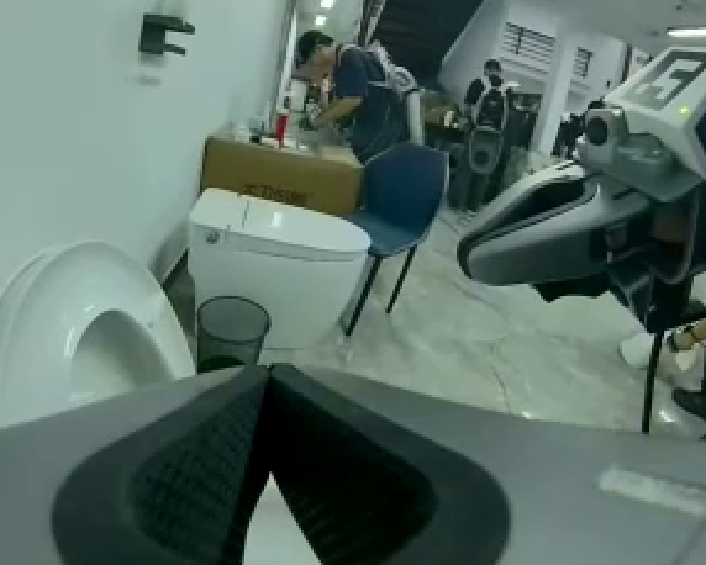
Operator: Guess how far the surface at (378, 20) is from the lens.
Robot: 13.3 ft
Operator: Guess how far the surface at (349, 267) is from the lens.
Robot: 4.5 ft
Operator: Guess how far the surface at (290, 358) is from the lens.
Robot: 4.8 ft
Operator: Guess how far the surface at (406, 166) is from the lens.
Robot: 5.8 ft
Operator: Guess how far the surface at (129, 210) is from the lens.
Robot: 3.1 ft
